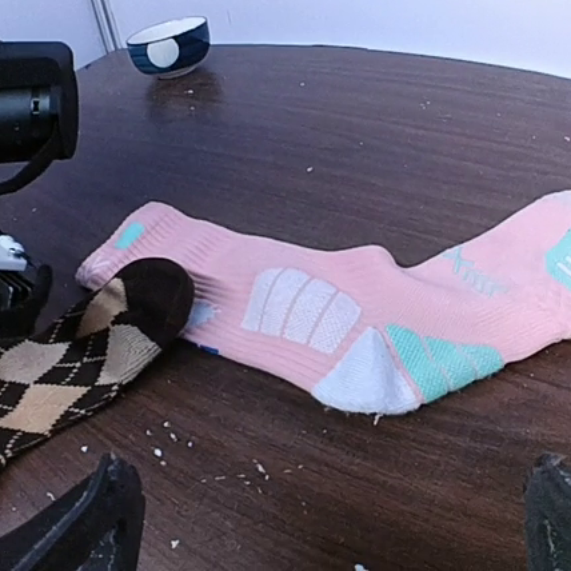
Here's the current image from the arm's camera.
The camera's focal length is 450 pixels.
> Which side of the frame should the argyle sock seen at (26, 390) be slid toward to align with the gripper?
right
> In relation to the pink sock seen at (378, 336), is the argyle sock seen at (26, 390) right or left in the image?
left
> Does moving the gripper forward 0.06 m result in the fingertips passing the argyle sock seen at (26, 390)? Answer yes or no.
no
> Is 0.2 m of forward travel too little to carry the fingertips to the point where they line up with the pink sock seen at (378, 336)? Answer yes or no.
no
